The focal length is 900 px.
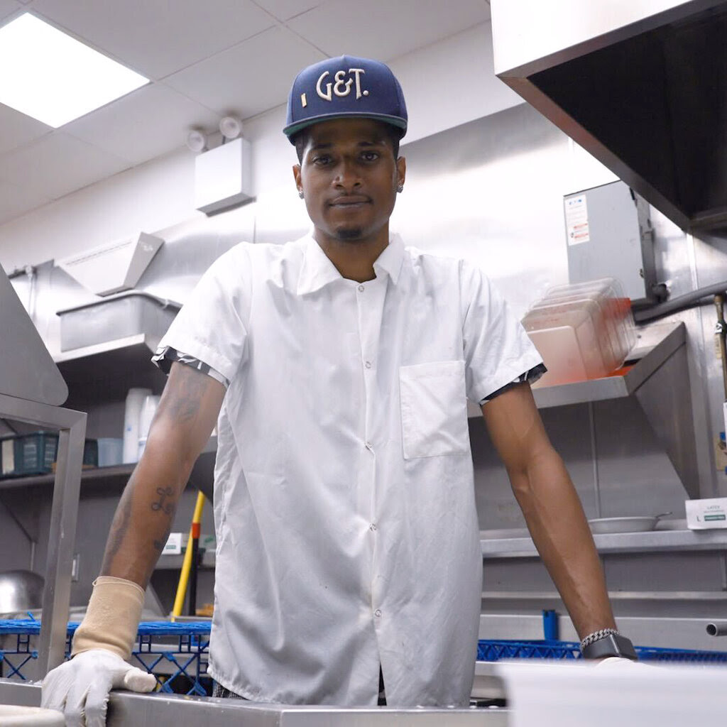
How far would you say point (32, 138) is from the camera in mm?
3852

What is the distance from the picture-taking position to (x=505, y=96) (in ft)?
9.98

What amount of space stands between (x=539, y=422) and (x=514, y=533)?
118 centimetres

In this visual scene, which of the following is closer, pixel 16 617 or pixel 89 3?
pixel 16 617

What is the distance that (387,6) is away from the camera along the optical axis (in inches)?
121

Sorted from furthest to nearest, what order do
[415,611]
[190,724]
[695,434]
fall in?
[695,434] → [415,611] → [190,724]

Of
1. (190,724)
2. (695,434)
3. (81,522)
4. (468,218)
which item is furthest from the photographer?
(81,522)

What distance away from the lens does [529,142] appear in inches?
112

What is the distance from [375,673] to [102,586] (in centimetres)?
40

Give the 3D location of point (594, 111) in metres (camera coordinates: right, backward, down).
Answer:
(0.40, -1.56, -0.44)

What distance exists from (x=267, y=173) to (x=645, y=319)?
1.79 metres

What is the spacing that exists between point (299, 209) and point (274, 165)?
36 cm

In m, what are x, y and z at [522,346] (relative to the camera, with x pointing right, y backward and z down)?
(0.25, -1.39, -0.03)

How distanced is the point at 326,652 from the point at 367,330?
18.7 inches

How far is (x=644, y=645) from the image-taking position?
6.67ft

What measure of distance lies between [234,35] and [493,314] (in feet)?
7.23

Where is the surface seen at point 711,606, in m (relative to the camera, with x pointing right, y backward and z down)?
(0.86, -2.22, 0.60)

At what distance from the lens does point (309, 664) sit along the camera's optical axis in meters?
1.22

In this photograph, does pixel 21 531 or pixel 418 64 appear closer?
pixel 418 64

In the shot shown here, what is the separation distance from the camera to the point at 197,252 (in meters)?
3.68

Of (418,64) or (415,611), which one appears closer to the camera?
(415,611)

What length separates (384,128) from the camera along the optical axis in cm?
137

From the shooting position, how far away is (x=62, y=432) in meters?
1.33
